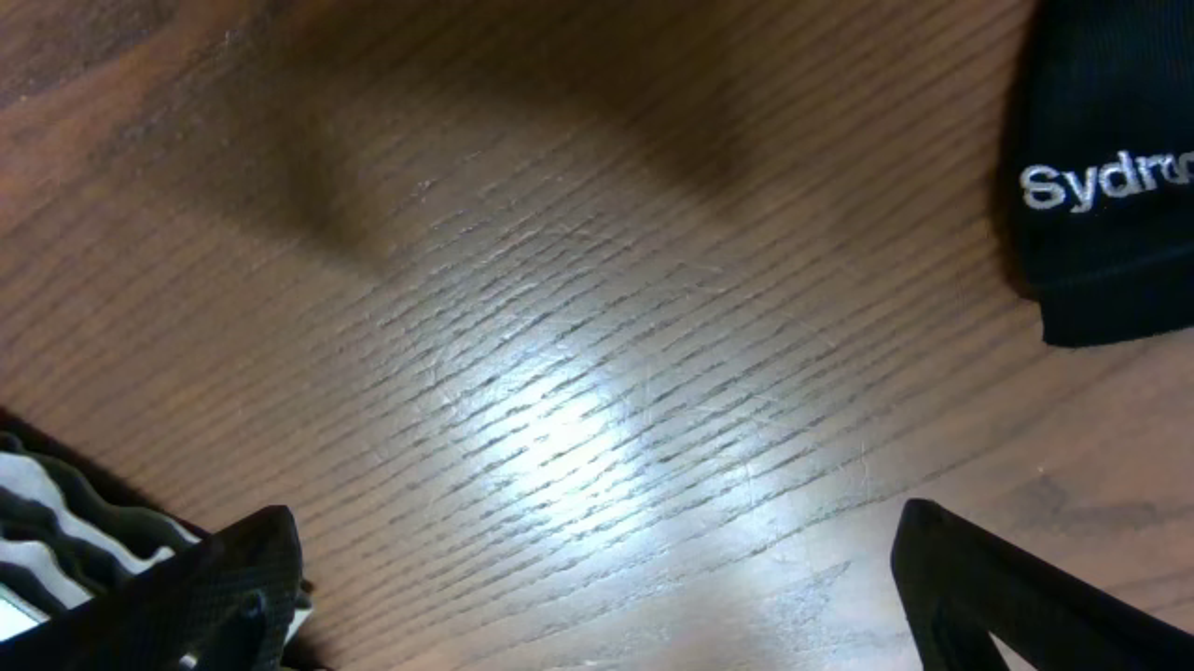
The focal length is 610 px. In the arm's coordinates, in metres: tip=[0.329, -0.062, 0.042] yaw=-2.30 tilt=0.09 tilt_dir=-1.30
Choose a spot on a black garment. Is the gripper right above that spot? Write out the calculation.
Black garment: at (1101, 150)
Where the gripper would land: (580, 402)
Offset right in the picture ≈ 0.102 m
Offset up in the picture ≈ 0.059 m
Picture right, in the arm's axes = (cos(yaw), sin(yaw)) = (cos(-2.30), sin(-2.30)) = (-0.666, -0.746)
Picture up, in the arm's axes = (-sin(yaw), cos(yaw)) = (0.746, -0.666)
Move = offset right * picture right + offset up * picture up = 0.102 * (-0.666, -0.746) + 0.059 * (0.746, -0.666) = (-0.024, -0.115) m
Target = tip + move = (0.329, -0.062) + (-0.024, -0.115) = (0.305, -0.177) m
Length of the move = sqrt((-0.024)^2 + (-0.115)^2) = 0.117 m
Lined up (within 0.02 m)? 0.117 >= 0.02, so no
